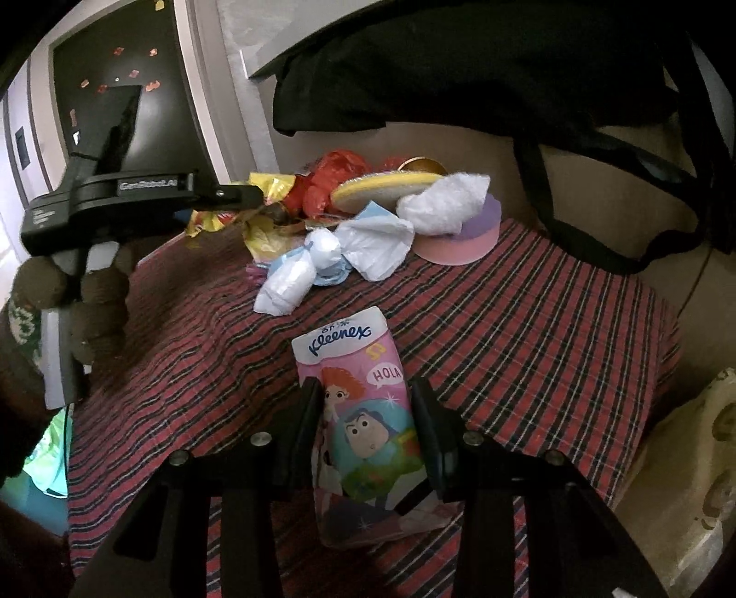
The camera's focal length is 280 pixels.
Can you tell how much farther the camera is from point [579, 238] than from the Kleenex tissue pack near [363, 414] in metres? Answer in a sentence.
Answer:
Depth-wise, point [579, 238] exceeds the Kleenex tissue pack near [363, 414] by 0.105 m.
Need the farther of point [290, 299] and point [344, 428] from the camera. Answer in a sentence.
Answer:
Of point [290, 299] and point [344, 428], the one farther from the camera is point [290, 299].
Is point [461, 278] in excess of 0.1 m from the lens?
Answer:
Yep.
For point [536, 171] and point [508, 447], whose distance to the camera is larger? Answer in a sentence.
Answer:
Of point [536, 171] and point [508, 447], the more remote from the camera is point [536, 171].
